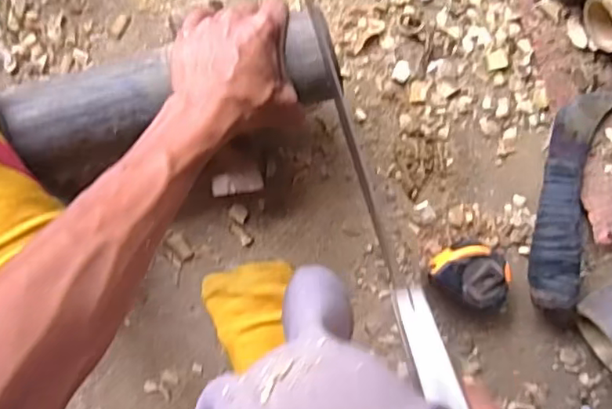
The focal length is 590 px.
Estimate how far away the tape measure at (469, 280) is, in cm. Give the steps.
Edge pixels: (428, 279), (511, 279)
True span ≈ 8.0 cm
Span in the image = 511 − 428 = 83 px
Depth = focal length × true span ÷ span in the image = 590 × 8.0 ÷ 83 = 56.9 cm
